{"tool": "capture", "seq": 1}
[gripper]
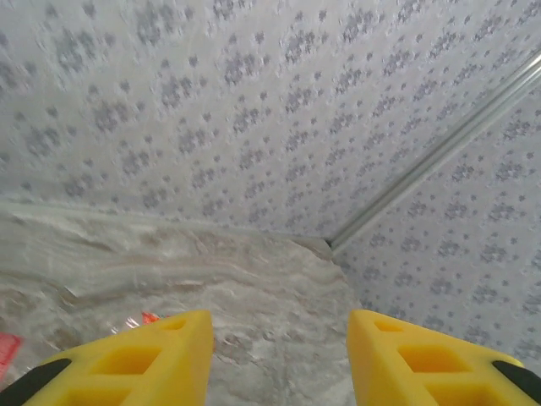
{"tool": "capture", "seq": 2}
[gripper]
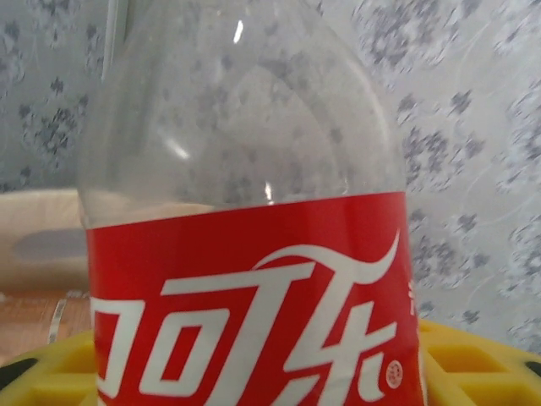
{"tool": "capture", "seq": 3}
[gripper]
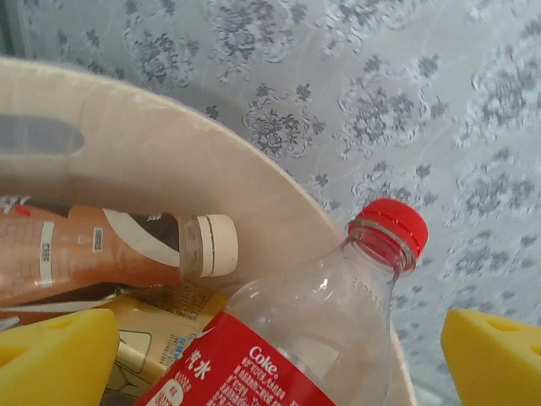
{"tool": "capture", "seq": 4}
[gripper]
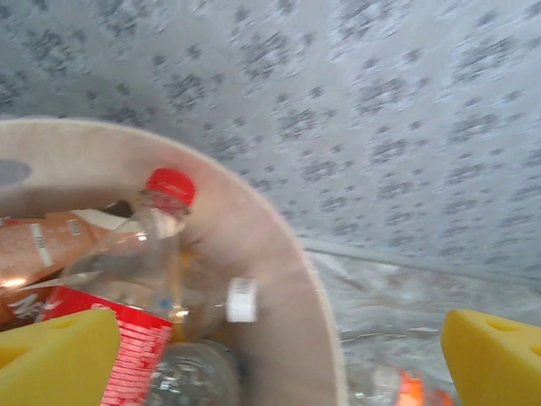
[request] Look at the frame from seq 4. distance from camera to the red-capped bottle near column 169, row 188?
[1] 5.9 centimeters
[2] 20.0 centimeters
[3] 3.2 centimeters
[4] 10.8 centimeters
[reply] 2
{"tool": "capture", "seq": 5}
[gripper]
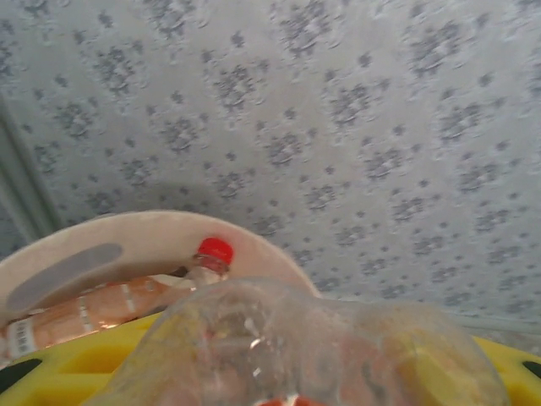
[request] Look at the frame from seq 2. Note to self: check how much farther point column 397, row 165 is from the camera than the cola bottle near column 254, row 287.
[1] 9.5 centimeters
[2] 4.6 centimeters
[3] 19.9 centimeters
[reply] 3
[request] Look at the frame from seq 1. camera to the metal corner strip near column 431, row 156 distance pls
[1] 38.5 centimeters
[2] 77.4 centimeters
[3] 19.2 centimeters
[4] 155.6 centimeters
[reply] 2
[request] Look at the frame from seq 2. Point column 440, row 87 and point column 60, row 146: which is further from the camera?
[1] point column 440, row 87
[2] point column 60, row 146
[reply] 2
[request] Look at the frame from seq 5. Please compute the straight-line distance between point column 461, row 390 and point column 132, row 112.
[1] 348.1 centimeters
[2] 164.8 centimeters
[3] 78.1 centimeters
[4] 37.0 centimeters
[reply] 4
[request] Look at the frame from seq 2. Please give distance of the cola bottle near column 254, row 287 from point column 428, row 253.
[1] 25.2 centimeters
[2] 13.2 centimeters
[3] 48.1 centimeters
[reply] 1
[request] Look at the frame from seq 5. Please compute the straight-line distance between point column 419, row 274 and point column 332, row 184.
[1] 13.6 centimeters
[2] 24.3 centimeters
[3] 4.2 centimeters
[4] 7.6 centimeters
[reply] 2
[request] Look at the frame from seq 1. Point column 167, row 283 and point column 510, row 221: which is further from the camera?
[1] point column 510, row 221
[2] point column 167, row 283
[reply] 1
